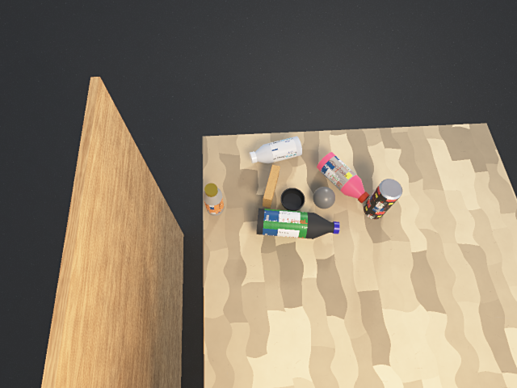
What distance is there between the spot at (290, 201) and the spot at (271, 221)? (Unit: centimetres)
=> 11.0 cm
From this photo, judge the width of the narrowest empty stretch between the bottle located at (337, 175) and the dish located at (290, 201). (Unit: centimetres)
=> 7.9 cm
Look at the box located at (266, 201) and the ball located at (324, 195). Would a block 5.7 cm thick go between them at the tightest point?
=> yes
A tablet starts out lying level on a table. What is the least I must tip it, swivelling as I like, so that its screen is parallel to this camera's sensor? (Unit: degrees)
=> 25°
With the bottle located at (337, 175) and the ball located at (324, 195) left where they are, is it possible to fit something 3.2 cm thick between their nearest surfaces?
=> no
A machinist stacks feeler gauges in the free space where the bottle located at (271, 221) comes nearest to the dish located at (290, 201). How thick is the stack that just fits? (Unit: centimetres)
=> 1.0 cm
